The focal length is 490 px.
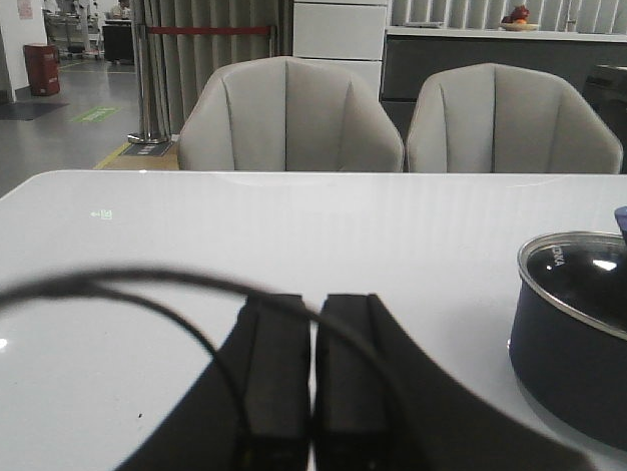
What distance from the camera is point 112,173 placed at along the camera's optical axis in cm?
81.3

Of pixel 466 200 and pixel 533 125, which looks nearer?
pixel 466 200

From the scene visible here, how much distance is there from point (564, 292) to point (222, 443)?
16.68 inches

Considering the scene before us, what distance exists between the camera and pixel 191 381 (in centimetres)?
38.5

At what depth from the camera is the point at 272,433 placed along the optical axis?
0.093 meters

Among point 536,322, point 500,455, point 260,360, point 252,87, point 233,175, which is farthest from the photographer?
point 252,87

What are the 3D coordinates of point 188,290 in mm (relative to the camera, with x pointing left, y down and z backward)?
(126, 55, -504)

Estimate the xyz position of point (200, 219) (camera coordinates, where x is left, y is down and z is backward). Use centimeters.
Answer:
(15.1, -2.1, -66.1)

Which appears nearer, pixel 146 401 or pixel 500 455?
pixel 500 455

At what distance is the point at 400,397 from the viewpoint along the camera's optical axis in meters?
0.097

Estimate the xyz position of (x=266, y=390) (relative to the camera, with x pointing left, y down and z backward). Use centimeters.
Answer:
(0.9, 3.1, -10.0)

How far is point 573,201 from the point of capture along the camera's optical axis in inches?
30.44

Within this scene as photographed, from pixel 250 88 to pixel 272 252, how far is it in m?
0.591

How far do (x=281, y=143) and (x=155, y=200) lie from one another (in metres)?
0.452

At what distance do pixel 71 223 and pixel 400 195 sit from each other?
0.466 metres

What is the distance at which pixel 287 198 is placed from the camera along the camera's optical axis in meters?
0.744

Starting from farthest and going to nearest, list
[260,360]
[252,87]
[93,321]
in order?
[252,87] → [93,321] → [260,360]

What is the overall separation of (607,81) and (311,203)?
1.844 m

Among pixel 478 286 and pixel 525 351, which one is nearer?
pixel 525 351

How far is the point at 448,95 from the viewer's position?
111.6 centimetres

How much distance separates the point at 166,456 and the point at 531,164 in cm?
120.7

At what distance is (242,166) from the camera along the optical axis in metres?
1.072

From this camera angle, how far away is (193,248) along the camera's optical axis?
1.931ft
